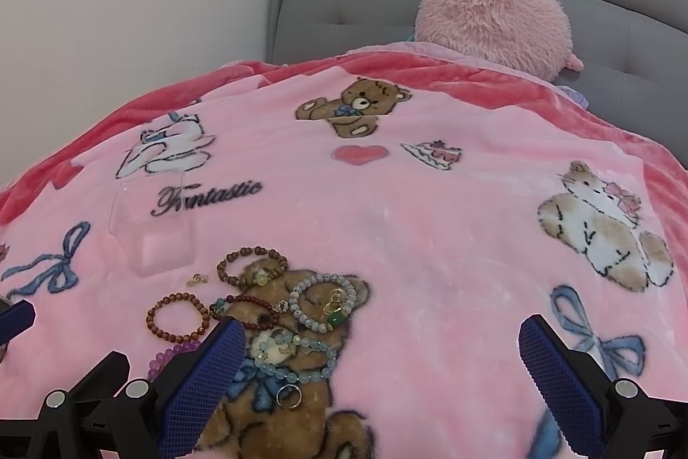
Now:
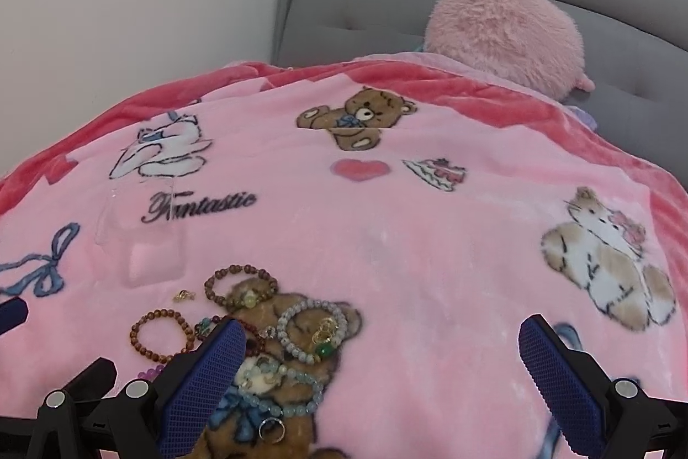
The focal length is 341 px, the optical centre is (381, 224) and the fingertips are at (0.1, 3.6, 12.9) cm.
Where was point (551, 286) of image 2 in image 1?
[549, 253]
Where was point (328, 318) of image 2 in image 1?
[338, 289]
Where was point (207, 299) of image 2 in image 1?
[221, 281]
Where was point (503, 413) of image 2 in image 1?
[510, 371]
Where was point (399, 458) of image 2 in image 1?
[412, 417]
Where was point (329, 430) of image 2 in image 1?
[344, 393]
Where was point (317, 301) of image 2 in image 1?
[326, 275]
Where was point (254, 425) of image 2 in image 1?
[271, 393]
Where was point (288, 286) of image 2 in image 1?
[297, 264]
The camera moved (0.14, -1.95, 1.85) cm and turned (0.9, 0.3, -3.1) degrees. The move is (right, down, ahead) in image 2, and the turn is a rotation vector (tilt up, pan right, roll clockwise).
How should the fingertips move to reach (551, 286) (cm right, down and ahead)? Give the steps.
Match in image 1: (549, 253)
Lens distortion: too large to triangulate
Depth ≈ 32.7 cm
Right of the camera ≈ 18.1 cm
Down from the camera ≈ 6.6 cm
Offset = (right, down, depth) − fingertips = (18.1, 6.6, 32.7) − (0.1, 3.6, 12.9) = (18.0, 3.0, 19.8) cm
If I closed now, would that point be between the fingertips? no
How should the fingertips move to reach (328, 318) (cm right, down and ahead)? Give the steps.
Match in image 1: (338, 289)
Lens distortion: small
Corrected for the turn = (338, 289) rotated by (-0.9, -0.3, 3.1) degrees = (332, 292)
Disparity in y = 292 − 318 = -26 px
Pixels from centre = 292 − 224 = 68 px
Depth = (focal length × move down − pixels from centre × move ahead) / disparity = (341 × (-1.95) − 68 × 1.85) / (-26) = (-664.95 − 125.8) / (-26) = -790.75 / (-26) = 30.4 cm
Right of the camera ≈ -4.9 cm
Down from the camera ≈ 8.6 cm
Offset = (right, down, depth) − fingertips = (-4.9, 8.6, 30.4) − (0.1, 3.6, 12.9) = (-5.0, 5.0, 17.5) cm
If I closed now, would that point be between the fingertips? no
